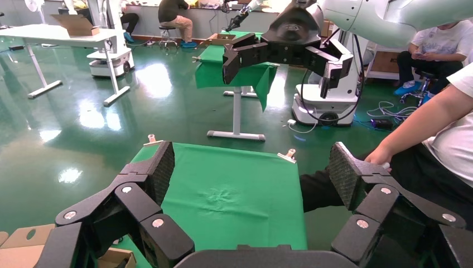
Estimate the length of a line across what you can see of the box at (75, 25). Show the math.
True span ~ 20.1 cm
Edge pixels: (75, 14), (75, 35)
Span in the image = 35 - 14 = 21 px
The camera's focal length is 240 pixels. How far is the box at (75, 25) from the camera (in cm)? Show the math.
Distance from the camera = focal length * true span / span in the image = 240 * 20.1 / 21 = 229.7 cm
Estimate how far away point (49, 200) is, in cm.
162.2
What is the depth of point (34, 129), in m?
2.296
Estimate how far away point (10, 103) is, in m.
2.684
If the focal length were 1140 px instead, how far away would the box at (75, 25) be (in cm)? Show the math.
Distance from the camera = focal length * true span / span in the image = 1140 * 20.1 / 21 = 1091.1 cm
